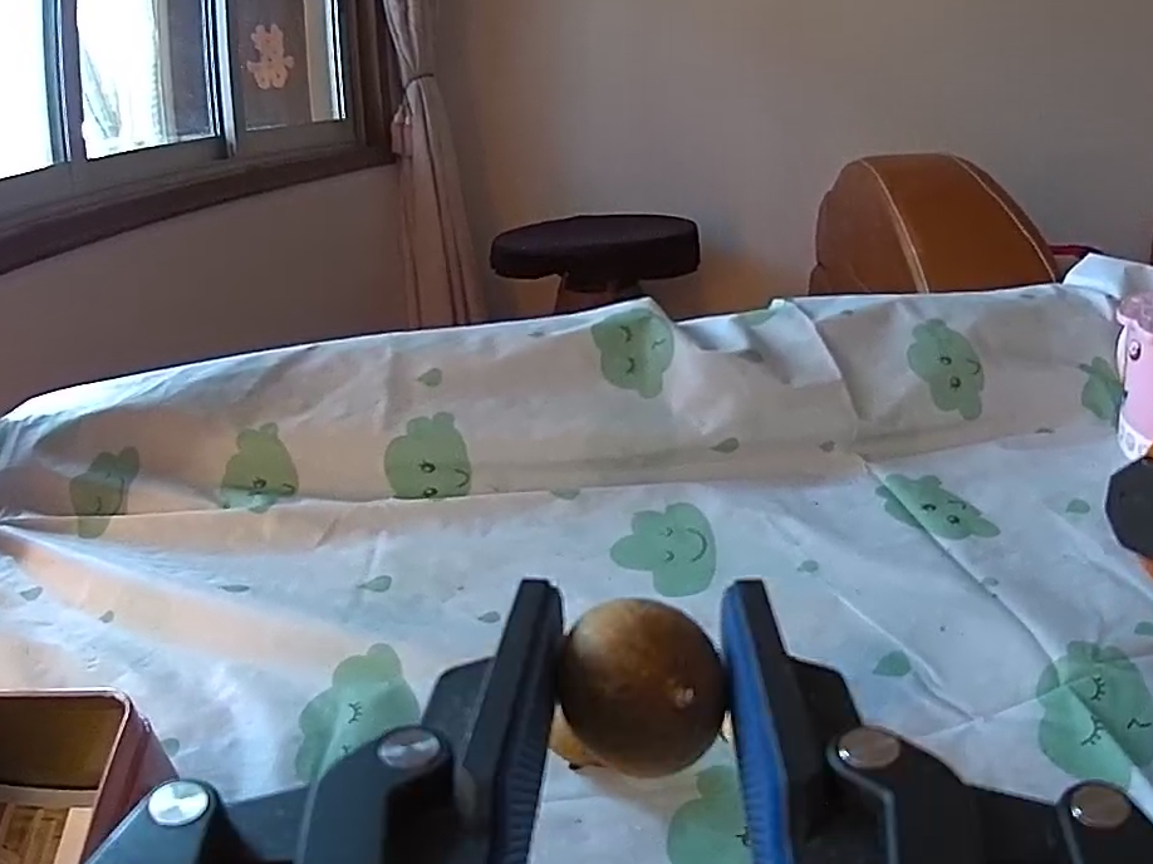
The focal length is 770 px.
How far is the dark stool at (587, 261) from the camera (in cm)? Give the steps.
True size ~ 55.5 cm
Opposite edges: (499, 277), (699, 242)
Size in the image = sqrt((699 - 499)**2 + (277 - 242)**2) = 203 px
Distance = focal length * true size / size in the image = 770 * 55.5 / 203 = 210.5 cm
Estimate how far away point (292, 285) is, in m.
1.747
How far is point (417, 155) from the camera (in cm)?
216.7
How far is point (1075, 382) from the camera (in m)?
0.412
